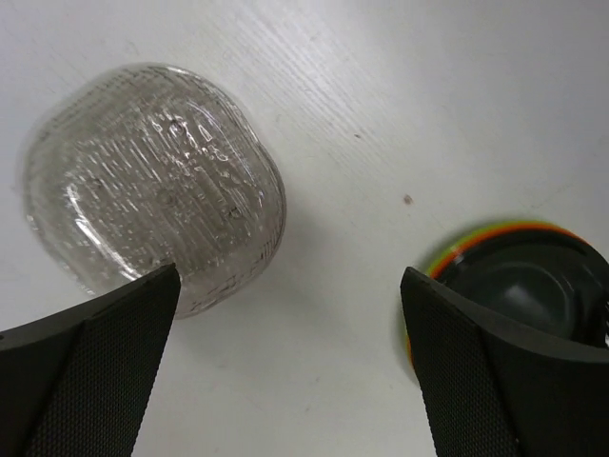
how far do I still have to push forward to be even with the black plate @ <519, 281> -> 5.5 centimetres
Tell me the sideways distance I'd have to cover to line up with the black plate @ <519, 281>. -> Right 15.3 centimetres
